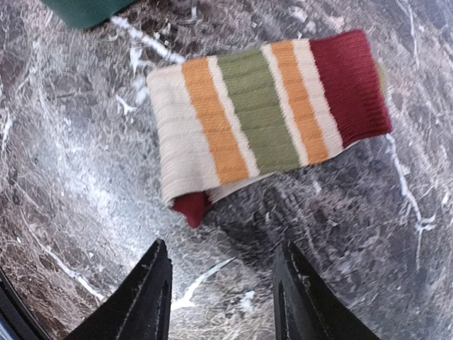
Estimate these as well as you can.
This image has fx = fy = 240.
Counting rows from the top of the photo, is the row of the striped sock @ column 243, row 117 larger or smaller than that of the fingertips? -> smaller
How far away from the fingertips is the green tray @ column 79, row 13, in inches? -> 6.8 inches
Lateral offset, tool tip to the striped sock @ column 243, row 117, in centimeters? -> 1.1 centimeters to the right
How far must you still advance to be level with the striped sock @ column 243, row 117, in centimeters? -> 8.1 centimeters
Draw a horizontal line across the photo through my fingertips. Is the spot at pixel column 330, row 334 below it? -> yes
